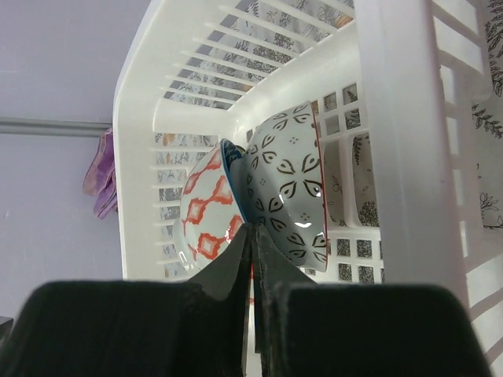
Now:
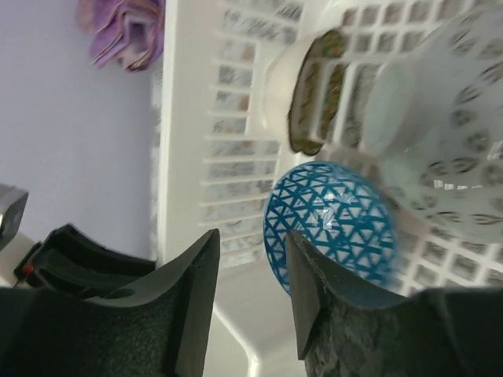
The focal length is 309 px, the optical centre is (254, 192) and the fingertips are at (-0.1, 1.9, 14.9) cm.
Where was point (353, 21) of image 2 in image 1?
[251, 138]
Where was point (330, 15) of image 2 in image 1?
[238, 138]
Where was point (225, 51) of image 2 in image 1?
[162, 179]
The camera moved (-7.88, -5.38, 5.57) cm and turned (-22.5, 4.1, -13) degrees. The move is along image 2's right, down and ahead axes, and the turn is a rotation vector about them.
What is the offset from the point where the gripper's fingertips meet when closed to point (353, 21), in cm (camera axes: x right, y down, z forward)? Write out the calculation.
In image 1: (251, 138)
Lens distortion: small
With the camera's turn undone = (251, 138) rotated by (22.5, -4.1, 13) degrees = (256, -5)
Disparity in x = 256 - 353 = -97 px
Pixels from centre = 256 - 254 = 2 px
Depth = (focal length · move right - pixels from centre · move ahead) / disparity = (309 · (-7.88) - 2 · 5.57) / (-97) = (-2434.92 - 11.14) / (-97) = -2446.06 / (-97) = 25.2 cm
Right of the camera ≈ 8.2 cm
Down from the camera ≈ -14.1 cm
Offset = (right, down, depth) - fingertips = (8.2, -14.1, 25.2) - (-0.1, 1.9, 14.9) = (8.3, -16.0, 10.3) cm
Is that point where the fingertips would close? no
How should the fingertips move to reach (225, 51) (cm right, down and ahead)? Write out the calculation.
In image 1: (162, 179)
Lens distortion: small
With the camera's turn undone = (162, 179) rotated by (22.5, -4.1, 13) degrees = (146, 20)
Disparity in x = 146 - 225 = -79 px
Pixels from centre = 146 - 254 = -108 px
Depth = (focal length · move right - pixels from centre · move ahead) / disparity = (309 · (-7.88) - (-108) · 5.57) / (-79) = (-2434.92 - (-601.56)) / (-79) = -1833.36 / (-79) = 23.2 cm
Right of the camera = (x - centre x) · depth / focal length = (225 - 254) · 23.2 / 309 = -2.2 cm
Down from the camera = (y - centre y) · depth / focal length = (51 - 192) · 23.2 / 309 = -10.6 cm
Offset = (right, down, depth) - fingertips = (-2.2, -10.6, 23.2) - (-0.1, 1.9, 14.9) = (-2.1, -12.5, 8.3) cm
Is that point where the fingertips would close? no
